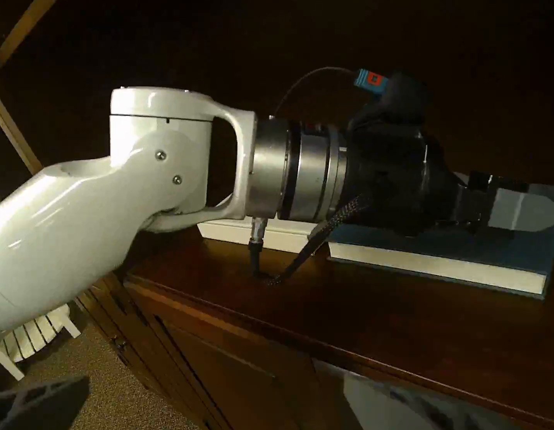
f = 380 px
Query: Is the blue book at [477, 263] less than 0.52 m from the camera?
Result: Yes.
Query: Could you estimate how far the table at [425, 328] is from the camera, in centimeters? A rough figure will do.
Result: 36 cm.
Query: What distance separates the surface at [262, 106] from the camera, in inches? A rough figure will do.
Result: 25 in.
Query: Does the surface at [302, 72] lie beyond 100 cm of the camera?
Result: No.
